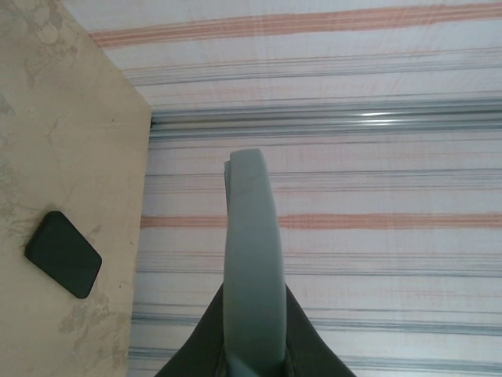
Is the dark phone located at <56, 249> small enough across to fit a 0.03 m opening? Return a boolean.
False
